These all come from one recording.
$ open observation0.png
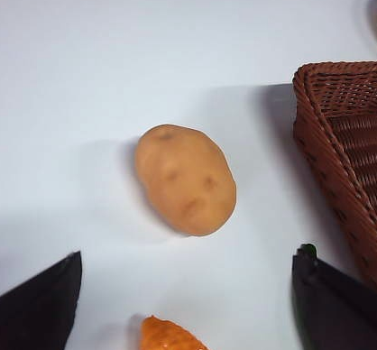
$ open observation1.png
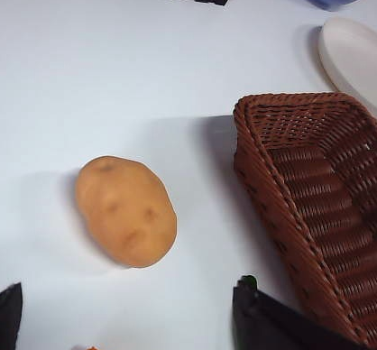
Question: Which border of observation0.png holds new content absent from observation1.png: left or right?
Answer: Left

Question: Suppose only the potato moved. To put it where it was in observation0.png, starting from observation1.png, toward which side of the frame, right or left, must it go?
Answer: Right

